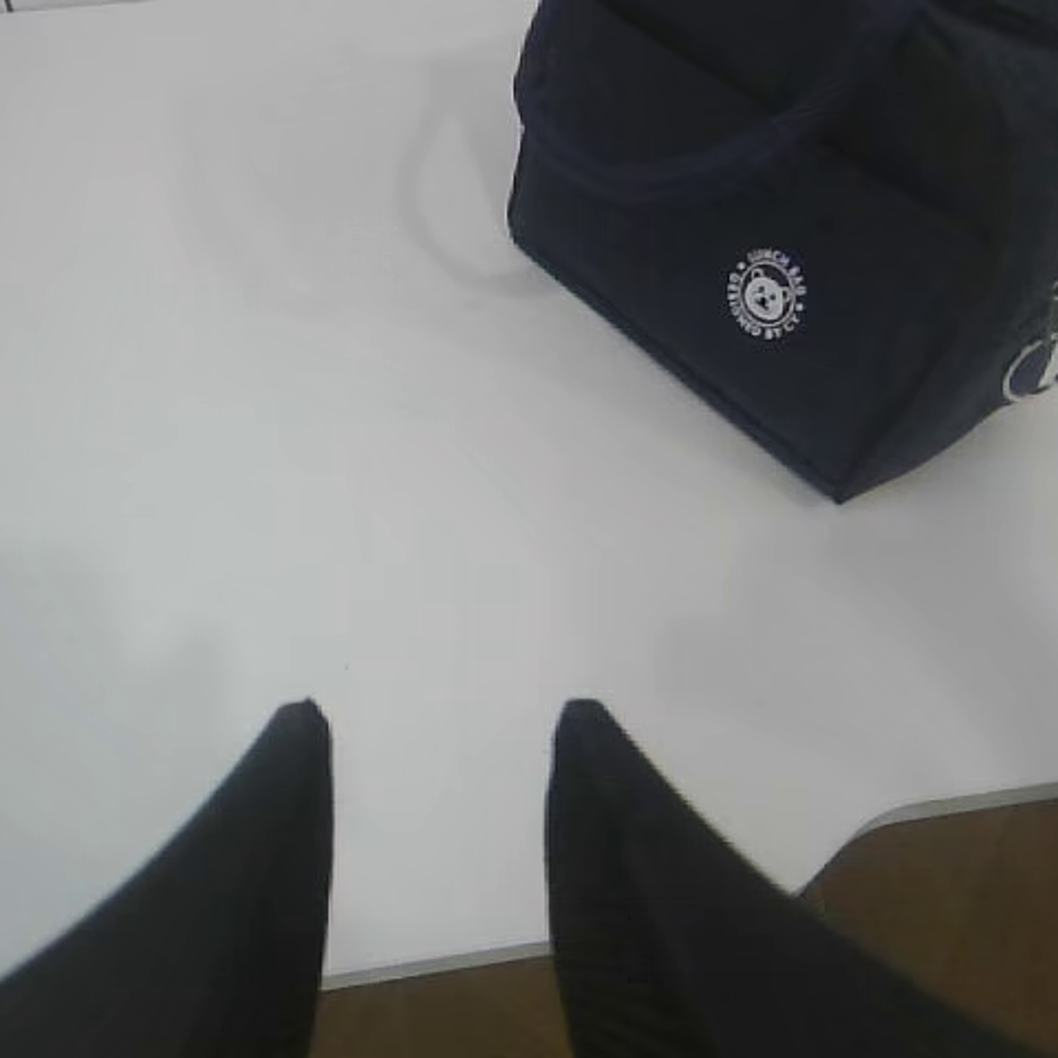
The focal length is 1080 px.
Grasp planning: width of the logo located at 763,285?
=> 3.1 cm or so.
